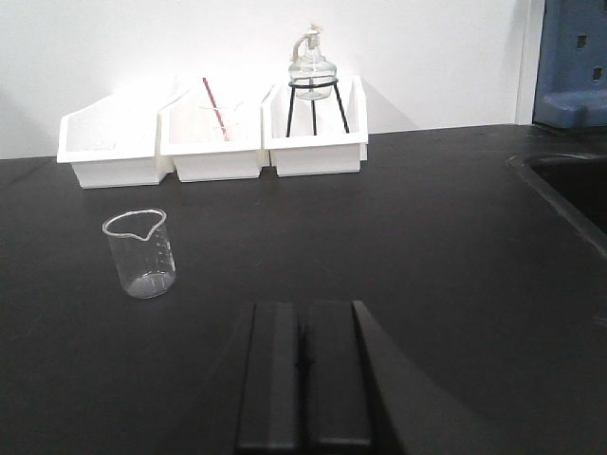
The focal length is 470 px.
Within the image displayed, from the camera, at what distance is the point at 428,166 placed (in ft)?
2.382

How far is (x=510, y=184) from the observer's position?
2.101ft

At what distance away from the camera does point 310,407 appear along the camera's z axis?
0.265 ft

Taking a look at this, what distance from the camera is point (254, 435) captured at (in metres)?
0.072

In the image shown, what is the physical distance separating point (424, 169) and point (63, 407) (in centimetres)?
56.0

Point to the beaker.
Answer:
(140,254)

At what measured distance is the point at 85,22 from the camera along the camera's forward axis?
2.809ft

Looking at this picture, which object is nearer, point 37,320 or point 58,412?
point 58,412

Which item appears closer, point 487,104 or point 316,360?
point 316,360

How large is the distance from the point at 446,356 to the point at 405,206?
275 millimetres

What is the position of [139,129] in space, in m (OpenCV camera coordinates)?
(-0.312, -0.162, 0.906)

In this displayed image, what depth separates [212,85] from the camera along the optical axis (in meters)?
0.898

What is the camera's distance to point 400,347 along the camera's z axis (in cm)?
37.0

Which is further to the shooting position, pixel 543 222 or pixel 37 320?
pixel 543 222

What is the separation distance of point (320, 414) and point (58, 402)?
34.3cm

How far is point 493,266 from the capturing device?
0.463 metres

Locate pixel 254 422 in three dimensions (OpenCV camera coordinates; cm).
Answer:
(-0.8, 3.3, 7.4)

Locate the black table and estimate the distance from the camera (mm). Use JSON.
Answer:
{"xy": [427, 246], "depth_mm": 508}

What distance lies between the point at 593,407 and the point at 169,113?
2.124ft
